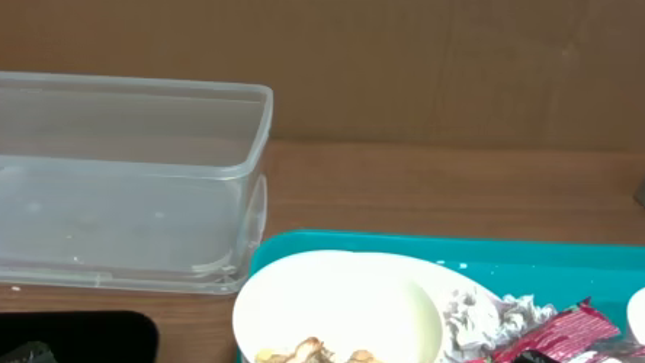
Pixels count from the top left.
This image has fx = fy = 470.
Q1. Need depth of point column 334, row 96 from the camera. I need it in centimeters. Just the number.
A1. 58.8

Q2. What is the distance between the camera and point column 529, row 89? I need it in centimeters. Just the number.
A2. 60.4

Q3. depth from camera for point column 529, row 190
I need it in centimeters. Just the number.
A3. 53.4

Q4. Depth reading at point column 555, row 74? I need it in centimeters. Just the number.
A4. 59.7

